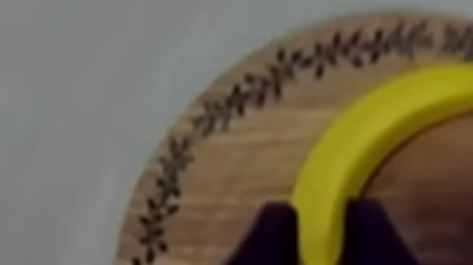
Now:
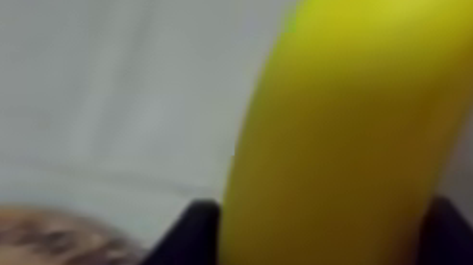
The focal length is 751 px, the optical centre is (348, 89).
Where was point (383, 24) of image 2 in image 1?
moved
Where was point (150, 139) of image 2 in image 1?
out of view
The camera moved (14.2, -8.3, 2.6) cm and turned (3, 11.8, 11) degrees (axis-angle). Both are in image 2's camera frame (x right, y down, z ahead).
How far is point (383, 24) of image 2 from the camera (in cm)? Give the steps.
Match in image 1: it moved, so can't triangulate
Depth by eye ≈ 10.4 cm
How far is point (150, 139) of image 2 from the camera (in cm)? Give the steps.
Match in image 1: out of view, so can't triangulate
Depth by eye ≈ 39.7 cm
